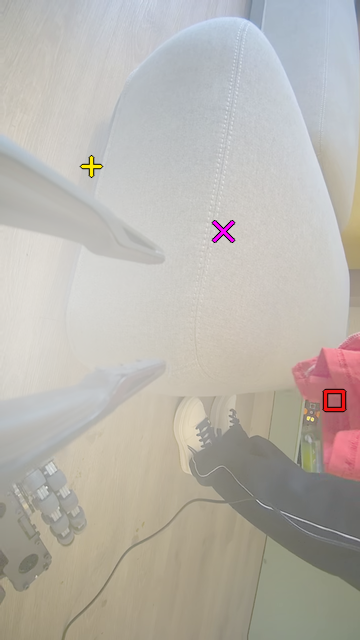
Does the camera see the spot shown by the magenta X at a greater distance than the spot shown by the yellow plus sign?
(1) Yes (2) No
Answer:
2
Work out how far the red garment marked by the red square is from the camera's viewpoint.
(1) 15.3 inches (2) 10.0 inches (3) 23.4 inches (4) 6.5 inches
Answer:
2
